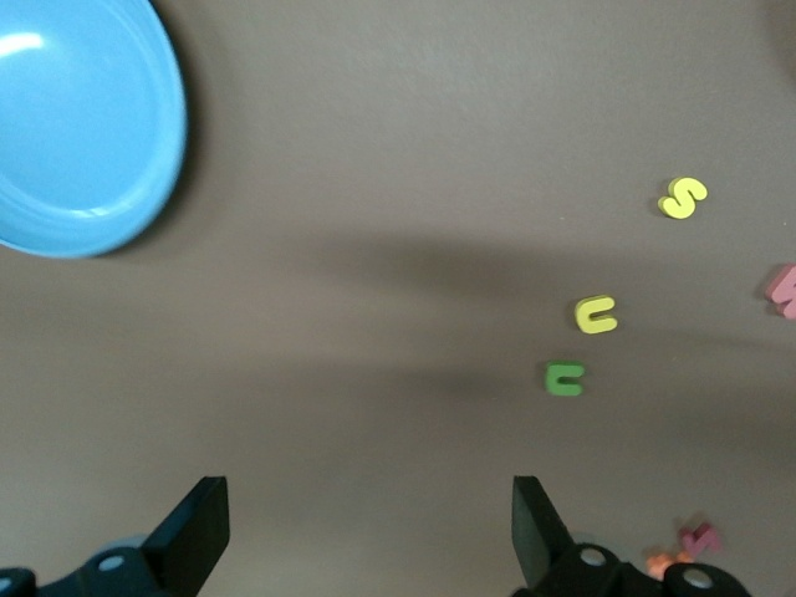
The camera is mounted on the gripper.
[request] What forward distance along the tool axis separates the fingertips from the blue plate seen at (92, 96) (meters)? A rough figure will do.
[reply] Something like 0.16 m.
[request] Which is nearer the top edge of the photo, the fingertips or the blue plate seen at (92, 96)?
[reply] The blue plate seen at (92, 96) is closer to the top edge than the fingertips.
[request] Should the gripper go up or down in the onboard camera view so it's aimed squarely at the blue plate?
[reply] The gripper should go up.
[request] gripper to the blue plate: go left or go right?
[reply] The blue plate? left.
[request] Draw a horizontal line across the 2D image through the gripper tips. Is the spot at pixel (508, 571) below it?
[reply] Yes.
